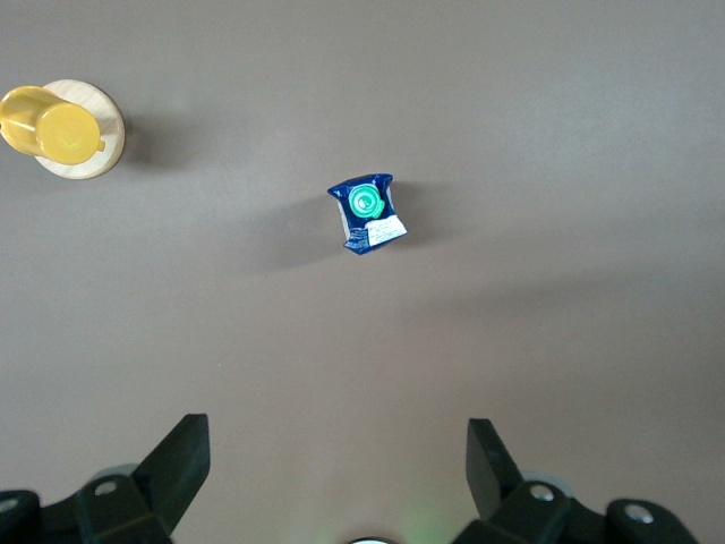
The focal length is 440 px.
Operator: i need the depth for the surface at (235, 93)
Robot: It's roughly 60 centimeters from the lens.
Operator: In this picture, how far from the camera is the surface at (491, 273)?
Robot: 65 centimeters, roughly.
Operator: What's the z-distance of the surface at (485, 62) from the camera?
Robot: Somewhere near 60 centimeters.
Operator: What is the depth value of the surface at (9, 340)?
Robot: About 66 centimeters.
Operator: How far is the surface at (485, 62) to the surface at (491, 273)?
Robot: It comes to 30 centimeters.
